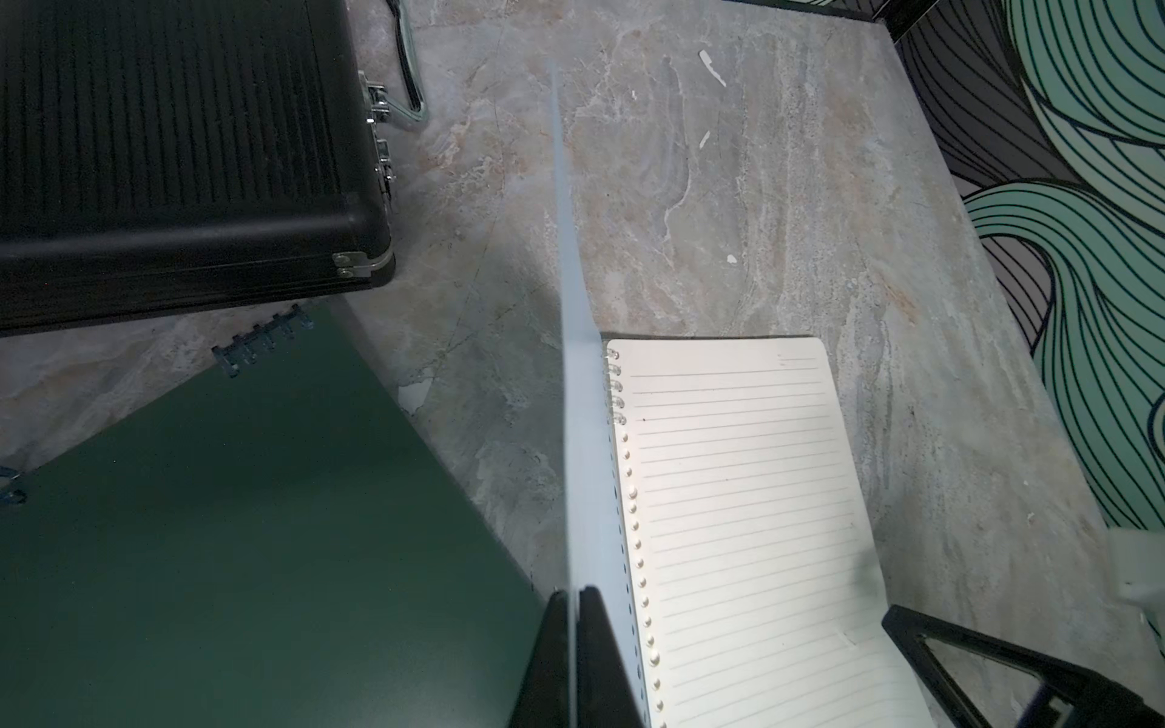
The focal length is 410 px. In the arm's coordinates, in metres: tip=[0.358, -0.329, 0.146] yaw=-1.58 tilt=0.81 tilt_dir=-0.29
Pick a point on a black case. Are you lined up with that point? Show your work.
Black case: at (192, 183)
Spot straight below the gripper: (507, 547)
Gap right in the picture ≈ -0.141 m
Gap up in the picture ≈ 0.136 m
Picture right, in the arm's axes = (cos(yaw), sin(yaw)) = (cos(-1.58), sin(-1.58)) = (-0.009, -1.000)
Picture up, in the arm's axes = (-sin(yaw), cos(yaw)) = (1.000, -0.009)
Move = gap right * picture right + gap up * picture up = -0.141 * (-0.009, -1.000) + 0.136 * (1.000, -0.009) = (0.137, 0.140) m
Target = tip + move = (0.358, -0.329) + (0.137, 0.140) = (0.495, -0.189) m
Length of the move = sqrt(0.137^2 + 0.140^2) = 0.196 m
Lined up (within 0.02 m)? 0.196 >= 0.02, so no
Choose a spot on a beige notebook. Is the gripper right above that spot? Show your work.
Beige notebook: at (758, 589)
Spot straight below the gripper: (507, 547)
Gap right in the picture ≈ 0.154 m
Gap up in the picture ≈ -0.028 m
Picture right, in the arm's axes = (cos(yaw), sin(yaw)) = (cos(-1.58), sin(-1.58)) = (-0.009, -1.000)
Picture up, in the arm's axes = (-sin(yaw), cos(yaw)) = (1.000, -0.009)
Move = gap right * picture right + gap up * picture up = 0.154 * (-0.009, -1.000) + (-0.028) * (1.000, -0.009) = (-0.029, -0.154) m
Target = tip + move = (0.358, -0.329) + (-0.029, -0.154) = (0.329, -0.483) m
Length of the move = sqrt((-0.029)^2 + (-0.154)^2) = 0.157 m
Lined up (within 0.02 m)? 0.157 >= 0.02, so no
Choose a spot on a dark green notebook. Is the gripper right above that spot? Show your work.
Dark green notebook: at (252, 565)
Spot straight below the gripper: (507, 547)
Gap right in the picture ≈ -0.115 m
Gap up in the picture ≈ -0.005 m
Picture right, in the arm's axes = (cos(yaw), sin(yaw)) = (cos(-1.58), sin(-1.58)) = (-0.009, -1.000)
Picture up, in the arm's axes = (-sin(yaw), cos(yaw)) = (1.000, -0.009)
Move = gap right * picture right + gap up * picture up = -0.115 * (-0.009, -1.000) + (-0.005) * (1.000, -0.009) = (-0.004, 0.115) m
Target = tip + move = (0.358, -0.329) + (-0.004, 0.115) = (0.354, -0.214) m
Length of the move = sqrt((-0.004)^2 + 0.115^2) = 0.115 m
Lined up (within 0.02 m)? 0.115 >= 0.02, so no
